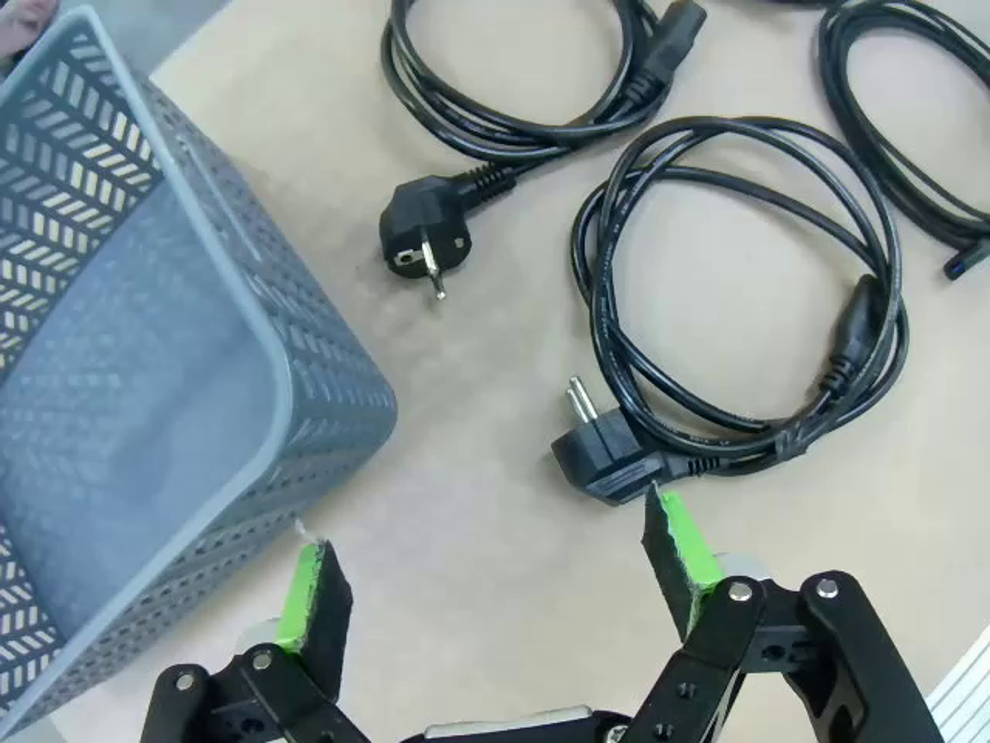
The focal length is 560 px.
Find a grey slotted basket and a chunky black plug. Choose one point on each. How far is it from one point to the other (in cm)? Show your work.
Grey slotted basket: pixel (191, 393), depth ≈ 25.6 cm
Chunky black plug: pixel (607, 460), depth ≈ 20.9 cm
Offset across the image ≈ 19.9 cm
Depth offset = 25.6 - 20.9 = 4.7 cm
Distance = √(offset across the image² + depth offset²) = √(19.9² + 4.7²) = 20.4 cm
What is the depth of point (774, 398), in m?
0.23
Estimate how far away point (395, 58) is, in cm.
25.8
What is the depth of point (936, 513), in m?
0.22
